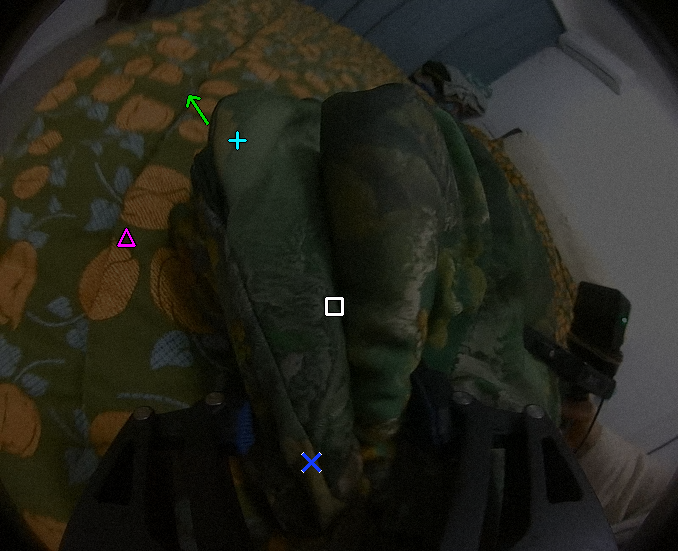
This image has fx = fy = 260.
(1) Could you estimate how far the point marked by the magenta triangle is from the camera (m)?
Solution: Its depth is about 0.103m.
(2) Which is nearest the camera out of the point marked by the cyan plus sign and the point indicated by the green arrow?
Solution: Pretty sure it's the point marked by the cyan plus sign.
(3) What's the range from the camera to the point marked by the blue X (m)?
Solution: Estimated at 0.066m.
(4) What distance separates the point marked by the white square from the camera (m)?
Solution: 0.079m.
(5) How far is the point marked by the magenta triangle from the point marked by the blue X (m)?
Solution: Roughly 0.133m.
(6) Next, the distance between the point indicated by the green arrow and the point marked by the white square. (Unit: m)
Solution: Looks like 0.227m.
